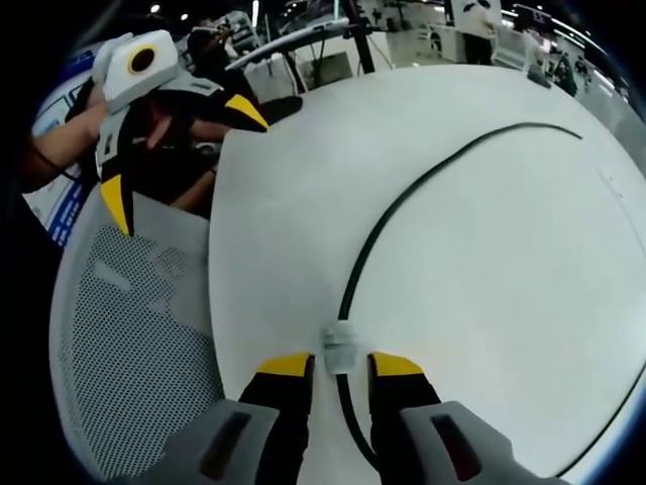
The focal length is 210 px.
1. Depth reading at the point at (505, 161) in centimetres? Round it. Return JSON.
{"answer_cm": 16}
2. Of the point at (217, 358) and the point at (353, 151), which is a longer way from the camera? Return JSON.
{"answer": "point at (353, 151)"}
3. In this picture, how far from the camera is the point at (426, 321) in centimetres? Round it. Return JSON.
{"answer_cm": 12}
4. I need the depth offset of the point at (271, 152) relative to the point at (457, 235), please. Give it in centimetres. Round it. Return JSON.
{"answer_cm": 12}
